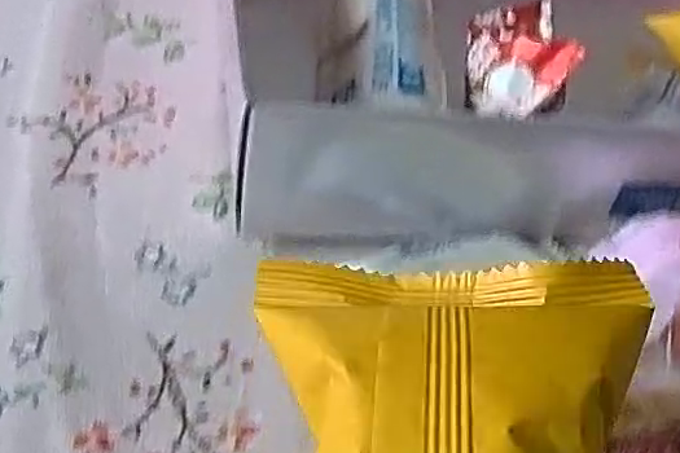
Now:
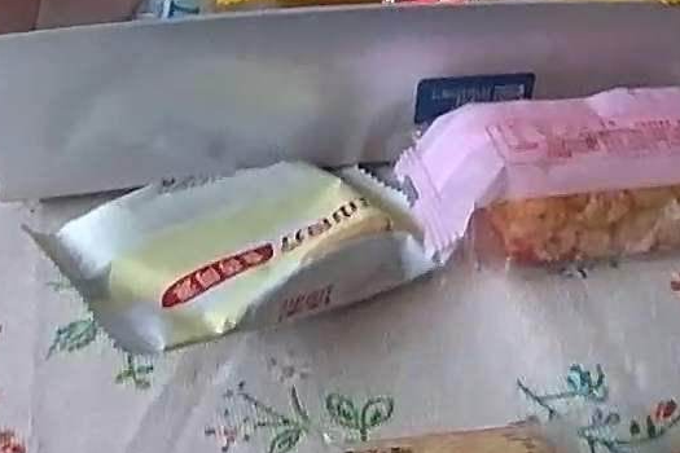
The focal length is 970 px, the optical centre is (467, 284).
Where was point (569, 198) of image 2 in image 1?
out of view
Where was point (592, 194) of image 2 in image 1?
out of view
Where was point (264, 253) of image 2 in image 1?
hidden
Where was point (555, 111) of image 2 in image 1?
out of view
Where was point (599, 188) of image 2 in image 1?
out of view
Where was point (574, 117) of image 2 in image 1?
out of view
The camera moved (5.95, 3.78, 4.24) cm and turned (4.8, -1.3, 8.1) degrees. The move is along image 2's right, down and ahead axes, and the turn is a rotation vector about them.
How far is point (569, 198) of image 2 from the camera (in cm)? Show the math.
In image 1: out of view, so can't triangulate
Estimated depth ≈ 21.4 cm
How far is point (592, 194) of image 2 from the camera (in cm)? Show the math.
In image 1: out of view, so can't triangulate
Estimated depth ≈ 21.6 cm
